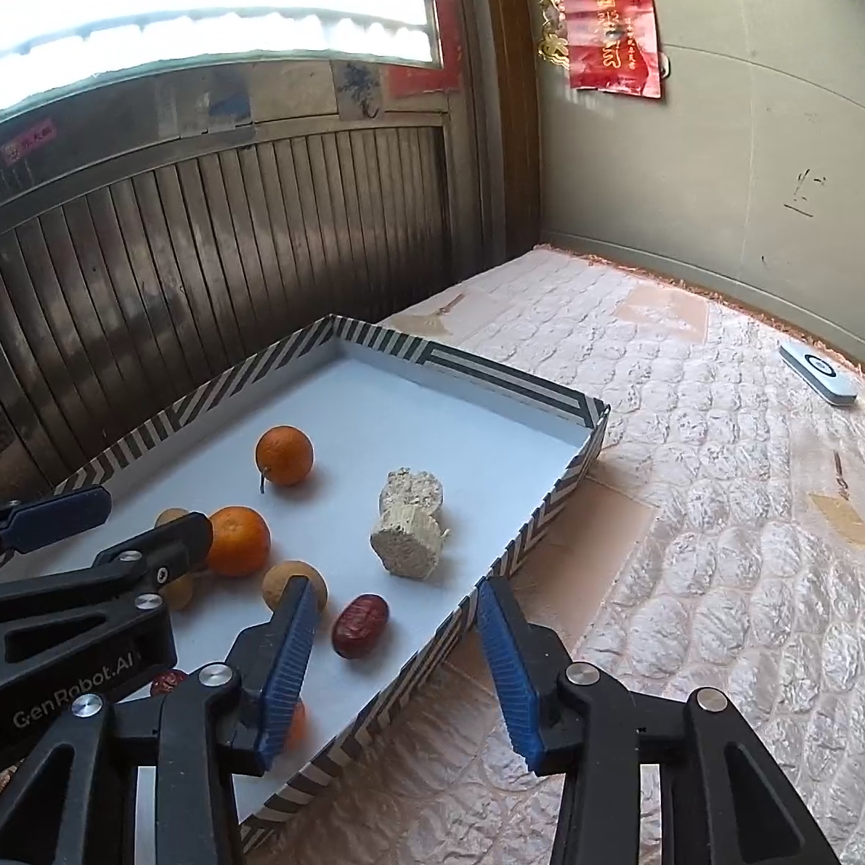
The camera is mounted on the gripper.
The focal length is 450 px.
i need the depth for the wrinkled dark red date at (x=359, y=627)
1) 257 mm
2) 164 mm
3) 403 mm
2)
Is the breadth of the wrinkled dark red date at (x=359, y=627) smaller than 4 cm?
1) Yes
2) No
1)
